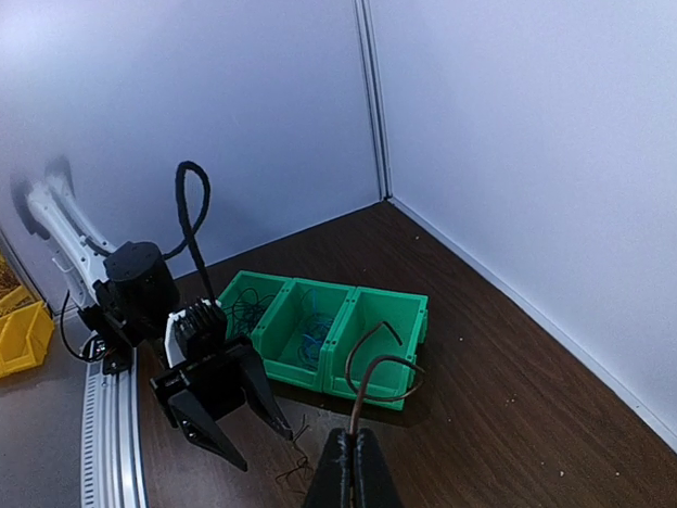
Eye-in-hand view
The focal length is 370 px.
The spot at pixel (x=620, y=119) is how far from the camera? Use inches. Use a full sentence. The distance from the camera to the spot at pixel (x=620, y=119) is 13.5 in.
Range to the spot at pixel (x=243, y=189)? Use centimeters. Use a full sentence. The z-distance from the camera to the spot at pixel (x=243, y=189) is 88.2 cm.
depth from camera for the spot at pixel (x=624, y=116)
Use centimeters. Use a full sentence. The spot at pixel (x=624, y=116) sits 33.3 cm from the camera.
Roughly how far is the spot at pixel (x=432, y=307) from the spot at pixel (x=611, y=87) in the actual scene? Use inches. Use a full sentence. A string stretched from the spot at pixel (x=432, y=307) to the spot at pixel (x=611, y=87) would measure 18.6 in.
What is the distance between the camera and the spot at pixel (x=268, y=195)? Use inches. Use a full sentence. Looking through the camera, the spot at pixel (x=268, y=195) is about 36.2 in away.
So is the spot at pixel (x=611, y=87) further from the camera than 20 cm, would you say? yep
